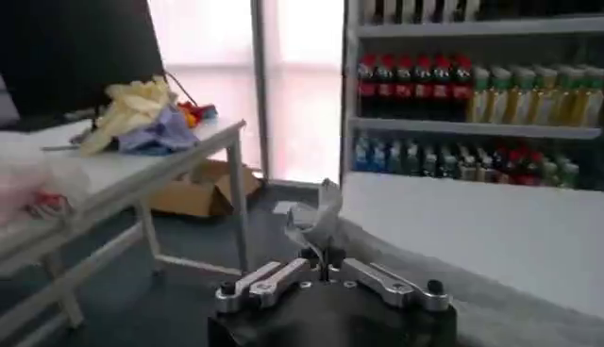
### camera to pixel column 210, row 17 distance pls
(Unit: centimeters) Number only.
196.7

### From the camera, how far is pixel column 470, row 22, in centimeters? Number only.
109.4

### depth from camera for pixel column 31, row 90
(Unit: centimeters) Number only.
71.5

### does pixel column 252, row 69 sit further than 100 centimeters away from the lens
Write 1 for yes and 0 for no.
1

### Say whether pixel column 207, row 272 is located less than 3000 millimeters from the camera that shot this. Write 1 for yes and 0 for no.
1

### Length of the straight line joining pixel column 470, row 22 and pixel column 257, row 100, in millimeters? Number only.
1309

